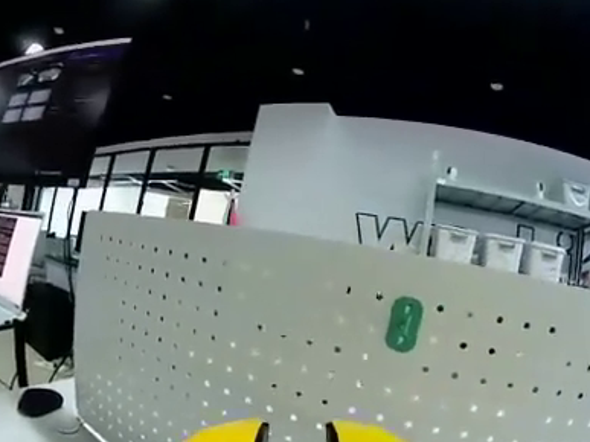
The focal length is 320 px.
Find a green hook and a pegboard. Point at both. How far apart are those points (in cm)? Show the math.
Green hook: pixel (401, 325), depth ~ 24.7 cm
Pegboard: pixel (288, 369), depth ~ 28.5 cm
Difference in the image plane ~ 10.2 cm
Depth difference = 28.5 - 24.7 = 3.8 cm
Distance = sqrt(difference in the image plane**2 + depth difference**2) = sqrt(10.2**2 + 3.8**2) = 10.9 cm
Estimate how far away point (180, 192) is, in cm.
408.4
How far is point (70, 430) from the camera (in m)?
0.404
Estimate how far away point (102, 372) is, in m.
0.402
